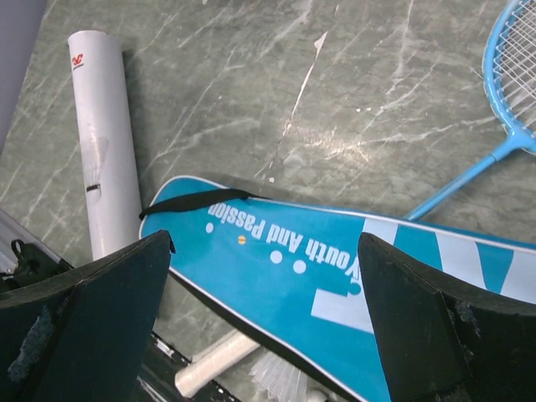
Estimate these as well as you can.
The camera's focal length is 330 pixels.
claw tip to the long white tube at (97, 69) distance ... 15.6 in
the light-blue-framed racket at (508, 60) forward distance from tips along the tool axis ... 7.7 in
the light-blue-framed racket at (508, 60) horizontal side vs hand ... right
